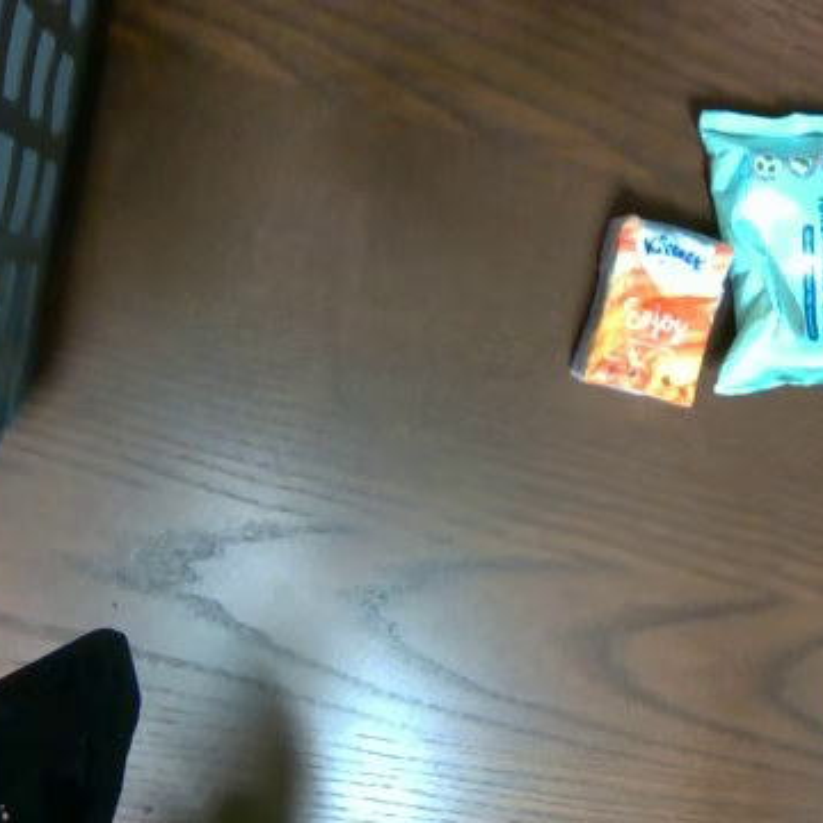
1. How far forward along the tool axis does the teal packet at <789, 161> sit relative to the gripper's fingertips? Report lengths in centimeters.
Approximately 25.5 cm.
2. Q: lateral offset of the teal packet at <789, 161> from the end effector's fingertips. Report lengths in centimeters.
Right by 12.9 cm.
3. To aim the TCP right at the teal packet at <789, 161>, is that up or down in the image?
Up.
